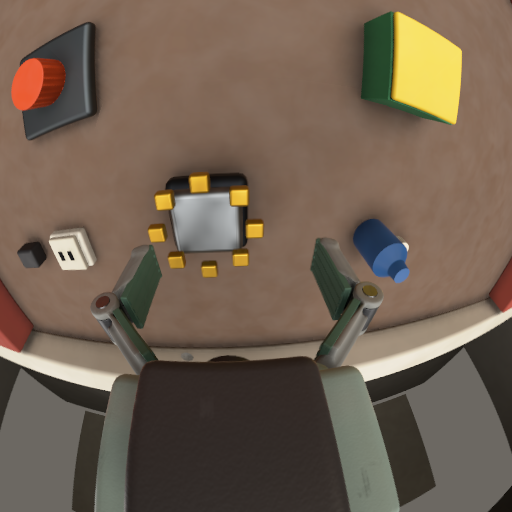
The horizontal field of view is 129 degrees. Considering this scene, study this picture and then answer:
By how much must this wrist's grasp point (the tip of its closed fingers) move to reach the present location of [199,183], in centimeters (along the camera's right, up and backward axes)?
(-3.6, 6.3, -4.8)

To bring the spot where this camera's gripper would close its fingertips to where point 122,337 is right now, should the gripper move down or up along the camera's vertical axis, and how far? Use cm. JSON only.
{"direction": "down", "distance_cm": 3.1}

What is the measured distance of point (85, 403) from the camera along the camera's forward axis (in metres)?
3.448

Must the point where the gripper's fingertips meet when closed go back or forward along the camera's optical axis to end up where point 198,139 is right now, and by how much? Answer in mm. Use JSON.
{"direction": "forward", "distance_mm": 77}

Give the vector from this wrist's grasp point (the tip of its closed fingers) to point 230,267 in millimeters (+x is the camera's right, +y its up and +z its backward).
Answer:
(-23, -16, -183)

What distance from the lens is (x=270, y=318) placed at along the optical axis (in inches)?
15.63

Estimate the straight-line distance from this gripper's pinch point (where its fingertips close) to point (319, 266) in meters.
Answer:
0.051

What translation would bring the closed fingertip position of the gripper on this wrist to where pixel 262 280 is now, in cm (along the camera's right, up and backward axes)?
(2.3, -3.6, -20.3)

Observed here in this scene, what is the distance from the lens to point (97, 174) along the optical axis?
8.53 inches

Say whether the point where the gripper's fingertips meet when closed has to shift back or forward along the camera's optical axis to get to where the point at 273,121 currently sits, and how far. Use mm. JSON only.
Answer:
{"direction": "forward", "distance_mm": 72}

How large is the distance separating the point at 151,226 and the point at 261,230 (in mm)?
110

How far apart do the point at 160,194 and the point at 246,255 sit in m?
0.105

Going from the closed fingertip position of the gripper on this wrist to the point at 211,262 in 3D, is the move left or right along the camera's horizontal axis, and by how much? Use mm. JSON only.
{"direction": "left", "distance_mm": 36}

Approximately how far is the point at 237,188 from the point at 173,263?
10.6 cm

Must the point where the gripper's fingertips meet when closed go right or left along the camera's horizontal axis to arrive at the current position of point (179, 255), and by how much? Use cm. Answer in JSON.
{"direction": "left", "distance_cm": 6.8}

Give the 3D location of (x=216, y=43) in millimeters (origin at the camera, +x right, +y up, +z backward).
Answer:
(-39, 209, -151)

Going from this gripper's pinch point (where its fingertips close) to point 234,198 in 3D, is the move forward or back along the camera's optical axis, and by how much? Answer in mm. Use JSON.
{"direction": "forward", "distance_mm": 60}

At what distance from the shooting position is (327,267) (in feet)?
0.377

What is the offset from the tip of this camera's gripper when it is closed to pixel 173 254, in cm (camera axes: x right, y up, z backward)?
(-7.5, 0.2, -9.4)

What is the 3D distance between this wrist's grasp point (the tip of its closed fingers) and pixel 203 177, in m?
0.087
